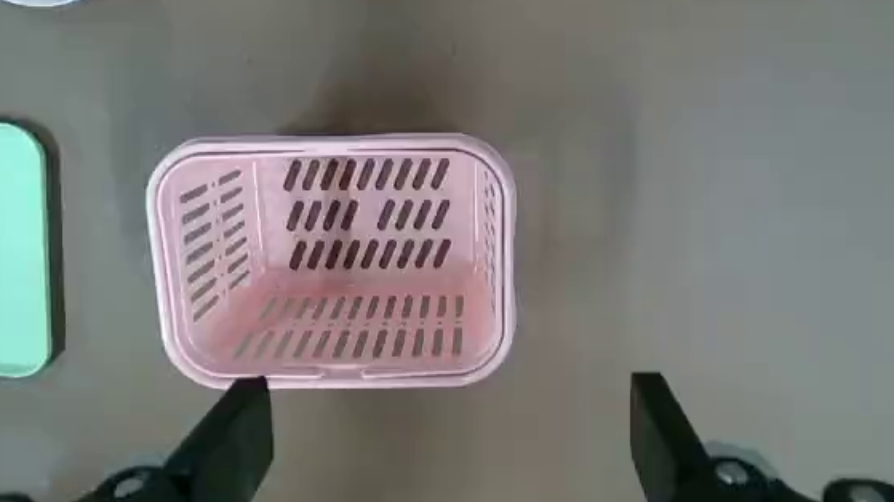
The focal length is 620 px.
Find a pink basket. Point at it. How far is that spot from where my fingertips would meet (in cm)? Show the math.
Where the fingertips would meet: at (455, 378), depth ≈ 15.6 cm
Pink basket: at (322, 262), depth ≈ 62.5 cm
Ahead = object depth - fingertip depth = 62.5 - 15.6 = 46.9 cm
Right of the fingertips ≈ -16.0 cm
Down from the fingertips ≈ 4.8 cm
Straight-line distance = √(ahead² + right² + down²) = √(46.9² + (-16.0)² + 4.8²) = 49.8 cm
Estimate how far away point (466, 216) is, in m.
0.616
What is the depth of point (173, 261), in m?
0.477
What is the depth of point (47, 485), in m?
0.671
